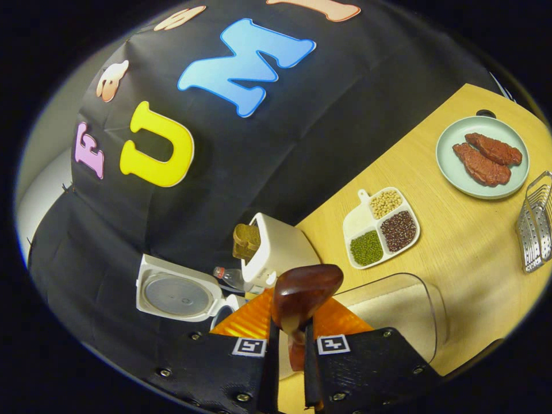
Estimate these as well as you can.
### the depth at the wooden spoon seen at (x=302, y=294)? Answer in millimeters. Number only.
69

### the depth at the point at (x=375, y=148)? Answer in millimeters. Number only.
475

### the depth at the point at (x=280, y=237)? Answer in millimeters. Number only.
398

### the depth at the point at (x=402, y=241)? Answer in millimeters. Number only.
262

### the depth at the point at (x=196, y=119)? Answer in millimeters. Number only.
453

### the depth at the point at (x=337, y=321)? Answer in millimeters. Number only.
81

